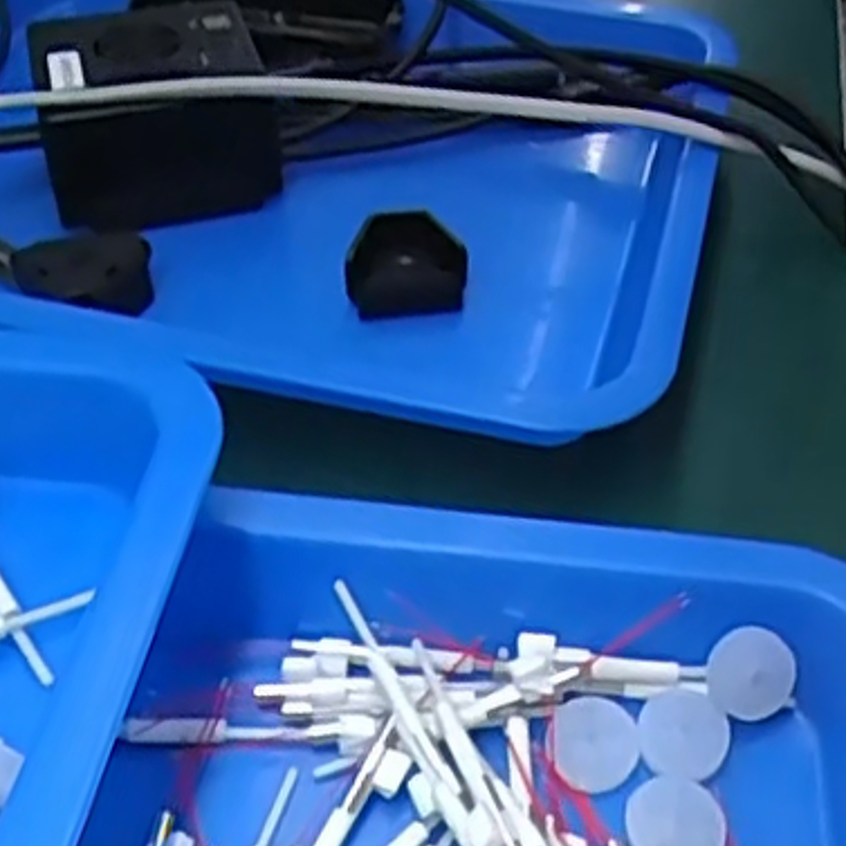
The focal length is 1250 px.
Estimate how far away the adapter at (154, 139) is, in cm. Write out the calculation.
Edges: (41, 142), (276, 108)
Actual size ≈ 8.4 cm
Apparent size = √((276 − 41)² + (142 − 108)²) = 237 px
Distance = focal length × actual size / apparent size = 1250 × 8.4 / 237 = 44.3 cm
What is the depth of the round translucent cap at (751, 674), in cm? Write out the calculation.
Edges: (749, 625), (749, 723)
Actual size ≈ 2.3 cm
Apparent size = 723 − 625 = 98 px
Distance = focal length × actual size / apparent size = 1250 × 2.3 / 98 = 29.3 cm
